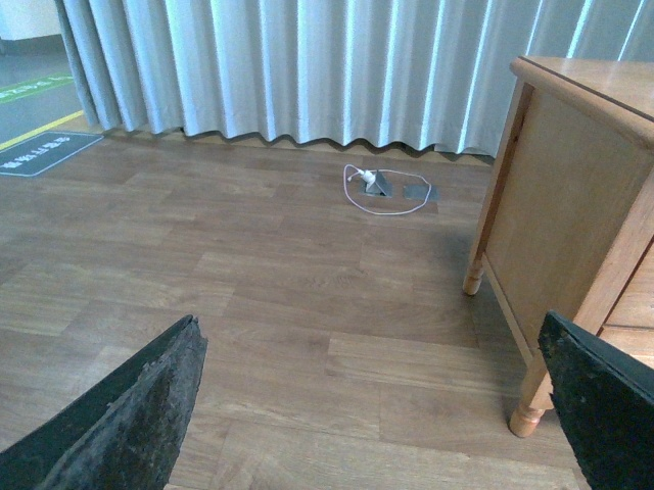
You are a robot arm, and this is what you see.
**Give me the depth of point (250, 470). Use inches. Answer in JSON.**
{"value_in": 24.1}

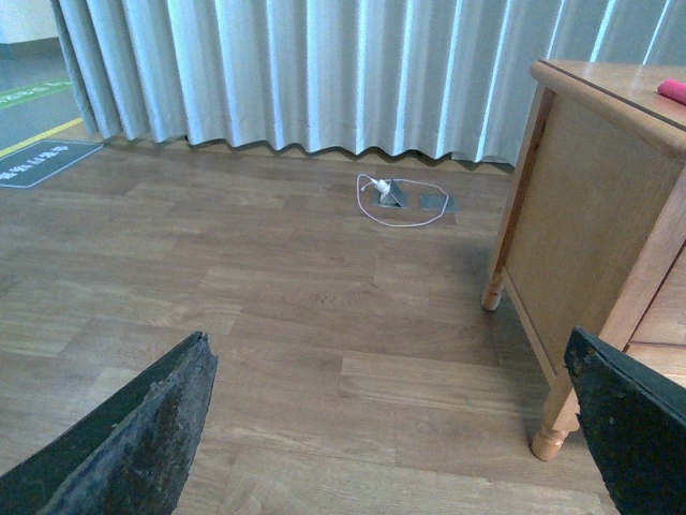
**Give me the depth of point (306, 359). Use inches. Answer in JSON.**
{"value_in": 33.4}

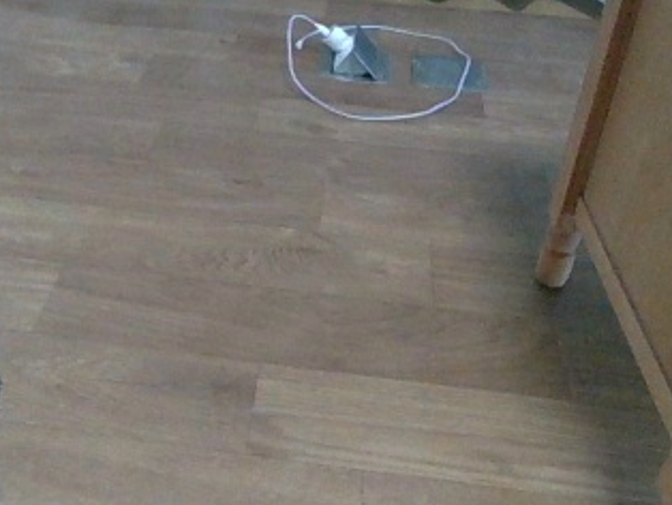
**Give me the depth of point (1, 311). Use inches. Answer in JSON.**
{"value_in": 35.6}

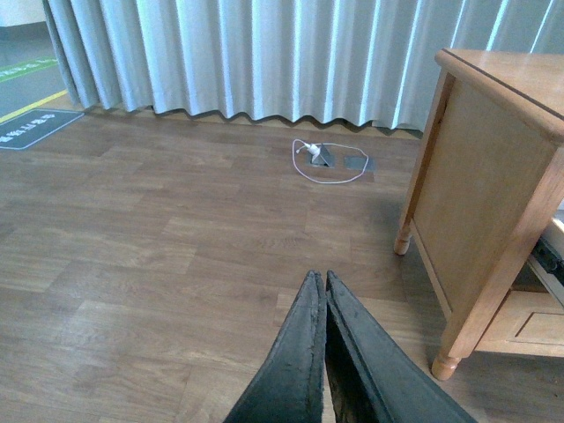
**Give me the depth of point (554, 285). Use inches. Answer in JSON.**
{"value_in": 17.2}

